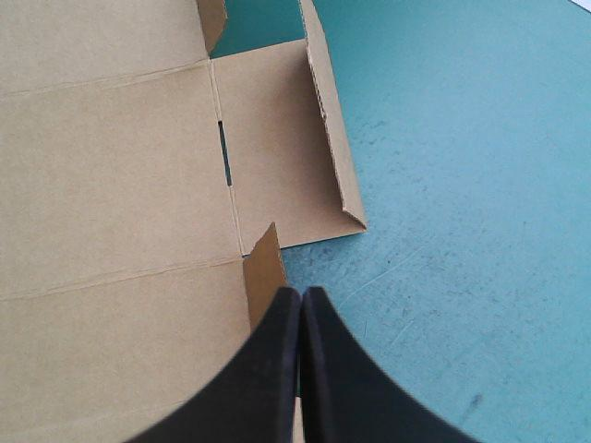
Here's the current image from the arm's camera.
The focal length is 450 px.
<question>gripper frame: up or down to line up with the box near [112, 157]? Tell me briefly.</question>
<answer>Move the gripper down.</answer>
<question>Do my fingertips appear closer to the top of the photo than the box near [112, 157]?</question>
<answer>No.</answer>
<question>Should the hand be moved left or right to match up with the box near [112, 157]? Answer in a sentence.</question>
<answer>With the gripper as reference, the box near [112, 157] sits to the left.</answer>
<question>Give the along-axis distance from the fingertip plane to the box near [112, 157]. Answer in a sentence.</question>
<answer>The remaining forward travel before the fingers are even with the box near [112, 157] is 0.277 meters.</answer>
